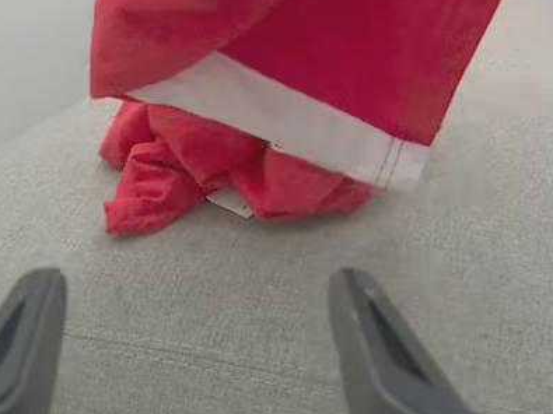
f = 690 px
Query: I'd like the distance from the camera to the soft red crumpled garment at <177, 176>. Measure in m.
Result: about 0.36 meters
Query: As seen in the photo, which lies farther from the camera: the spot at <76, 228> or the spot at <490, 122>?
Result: the spot at <490, 122>
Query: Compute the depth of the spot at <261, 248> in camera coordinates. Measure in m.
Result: about 0.34 meters
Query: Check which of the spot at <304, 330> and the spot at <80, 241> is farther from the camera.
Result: the spot at <80, 241>
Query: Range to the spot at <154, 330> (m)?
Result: about 0.31 meters
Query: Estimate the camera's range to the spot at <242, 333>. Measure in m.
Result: about 0.30 meters
